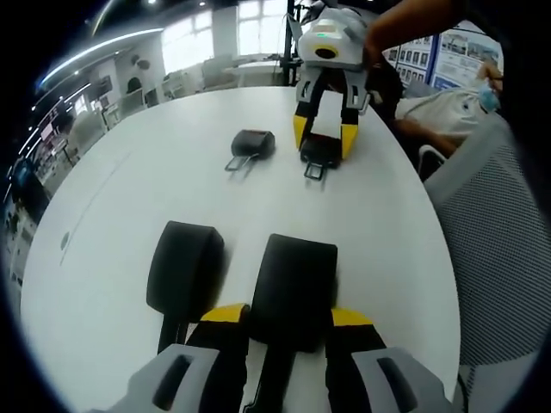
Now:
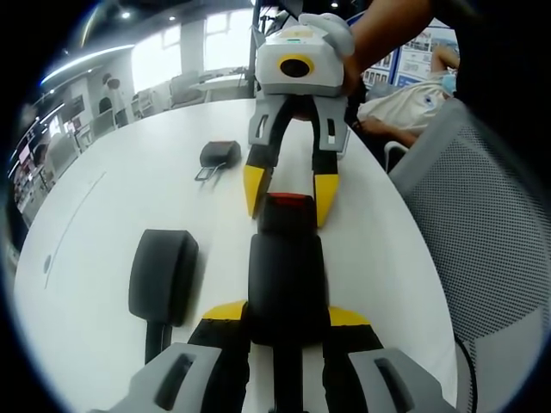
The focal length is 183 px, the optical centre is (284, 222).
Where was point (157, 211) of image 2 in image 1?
[183, 199]
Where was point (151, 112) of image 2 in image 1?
[182, 93]
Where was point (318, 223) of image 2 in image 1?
moved
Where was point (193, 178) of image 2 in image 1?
[223, 168]
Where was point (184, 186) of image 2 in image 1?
[213, 175]
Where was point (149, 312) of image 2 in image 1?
[166, 307]
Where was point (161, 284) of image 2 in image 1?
[182, 280]
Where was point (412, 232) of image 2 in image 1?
[440, 250]
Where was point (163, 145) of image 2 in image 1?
[193, 129]
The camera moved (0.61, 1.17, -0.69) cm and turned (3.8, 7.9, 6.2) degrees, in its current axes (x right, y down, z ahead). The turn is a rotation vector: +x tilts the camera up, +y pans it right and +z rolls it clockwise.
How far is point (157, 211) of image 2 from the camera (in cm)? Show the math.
Same point in image 1: (183, 199)
Lens distortion: too large to triangulate
Depth by eye ≈ 17.3 cm
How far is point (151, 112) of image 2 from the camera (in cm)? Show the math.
Same point in image 1: (182, 93)
Lens distortion: too large to triangulate
Depth by eye ≈ 248.2 cm
